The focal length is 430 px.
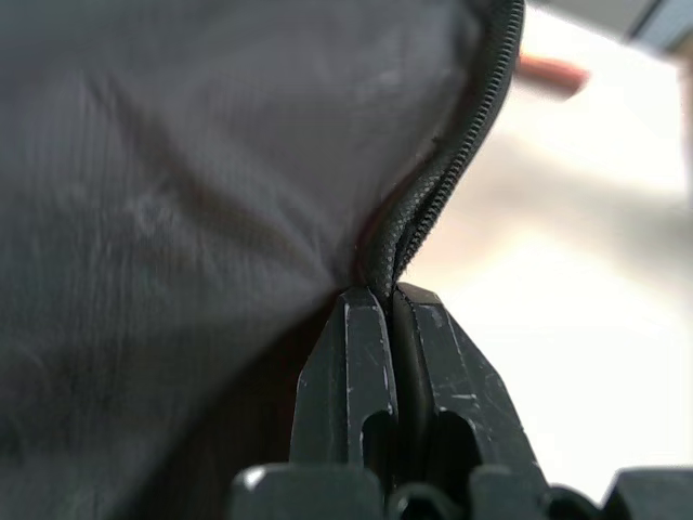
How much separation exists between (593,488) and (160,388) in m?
0.191

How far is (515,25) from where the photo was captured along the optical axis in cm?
12.0

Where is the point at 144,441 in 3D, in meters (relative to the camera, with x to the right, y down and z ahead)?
(-0.042, 0.037, 0.088)

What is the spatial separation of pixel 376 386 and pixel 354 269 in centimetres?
4.0

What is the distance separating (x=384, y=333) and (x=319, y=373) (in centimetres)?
1.4

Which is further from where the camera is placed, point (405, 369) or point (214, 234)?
point (214, 234)

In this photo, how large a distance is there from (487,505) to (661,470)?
0.081 ft

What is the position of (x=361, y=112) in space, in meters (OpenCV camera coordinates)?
(0.004, -0.043, 0.120)

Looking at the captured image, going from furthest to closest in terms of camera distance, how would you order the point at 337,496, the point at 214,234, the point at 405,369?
the point at 214,234 > the point at 405,369 > the point at 337,496

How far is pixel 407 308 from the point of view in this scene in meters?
0.081

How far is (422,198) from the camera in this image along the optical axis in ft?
0.333

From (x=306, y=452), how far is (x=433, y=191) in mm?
68

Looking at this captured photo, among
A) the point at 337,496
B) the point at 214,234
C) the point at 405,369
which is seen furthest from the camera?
the point at 214,234

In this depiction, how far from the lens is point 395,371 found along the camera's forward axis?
0.074m

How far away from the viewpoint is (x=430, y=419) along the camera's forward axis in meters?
0.062

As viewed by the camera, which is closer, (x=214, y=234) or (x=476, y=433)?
(x=476, y=433)

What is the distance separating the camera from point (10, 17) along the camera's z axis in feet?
0.458

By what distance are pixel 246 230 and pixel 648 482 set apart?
0.279ft

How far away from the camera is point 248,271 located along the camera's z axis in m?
0.098

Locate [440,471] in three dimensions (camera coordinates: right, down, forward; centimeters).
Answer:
(1.4, 3.2, 6.4)

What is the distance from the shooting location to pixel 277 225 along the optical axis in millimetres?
102

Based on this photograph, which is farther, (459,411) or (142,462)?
(142,462)

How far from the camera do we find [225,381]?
3.60 inches
